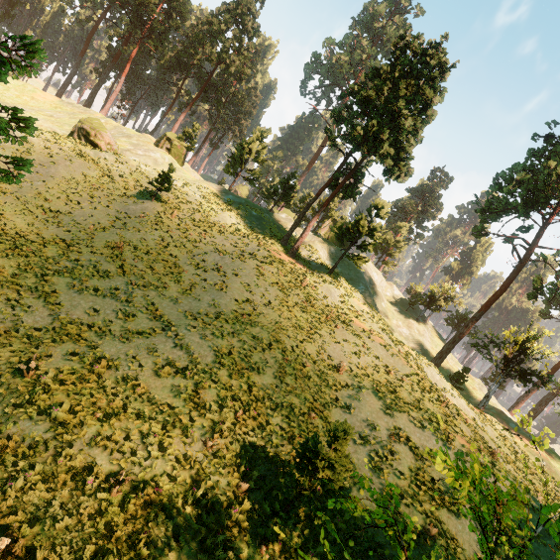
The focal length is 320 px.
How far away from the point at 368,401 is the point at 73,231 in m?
21.8

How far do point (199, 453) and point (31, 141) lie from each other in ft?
98.5

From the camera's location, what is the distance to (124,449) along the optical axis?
9797 millimetres

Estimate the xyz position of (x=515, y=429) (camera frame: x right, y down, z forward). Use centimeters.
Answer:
(409, 259, 575)

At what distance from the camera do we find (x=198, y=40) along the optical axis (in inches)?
1960

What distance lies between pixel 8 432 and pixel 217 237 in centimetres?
2090

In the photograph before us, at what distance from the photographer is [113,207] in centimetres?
2544

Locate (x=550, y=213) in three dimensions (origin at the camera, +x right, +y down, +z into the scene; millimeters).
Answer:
(28414, -7040, 34147)

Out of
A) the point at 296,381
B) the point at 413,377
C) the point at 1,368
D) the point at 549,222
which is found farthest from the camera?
the point at 549,222

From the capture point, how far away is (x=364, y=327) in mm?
24556

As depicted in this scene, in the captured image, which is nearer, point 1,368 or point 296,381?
point 1,368

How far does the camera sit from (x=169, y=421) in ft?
36.5

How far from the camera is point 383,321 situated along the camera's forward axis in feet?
113

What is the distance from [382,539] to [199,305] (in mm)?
12933

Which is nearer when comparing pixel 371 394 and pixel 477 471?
pixel 477 471

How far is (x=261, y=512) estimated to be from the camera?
33.5ft

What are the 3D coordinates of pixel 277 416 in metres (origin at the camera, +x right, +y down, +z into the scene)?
(-0.15, 5.88, 13.88)

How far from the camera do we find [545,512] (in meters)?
5.21

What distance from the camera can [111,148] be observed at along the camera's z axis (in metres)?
33.1

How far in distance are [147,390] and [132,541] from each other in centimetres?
525

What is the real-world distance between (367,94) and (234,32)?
3431 cm

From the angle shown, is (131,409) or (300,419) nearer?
(131,409)

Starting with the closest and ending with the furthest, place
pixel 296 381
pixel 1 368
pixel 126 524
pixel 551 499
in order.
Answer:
pixel 126 524, pixel 1 368, pixel 296 381, pixel 551 499
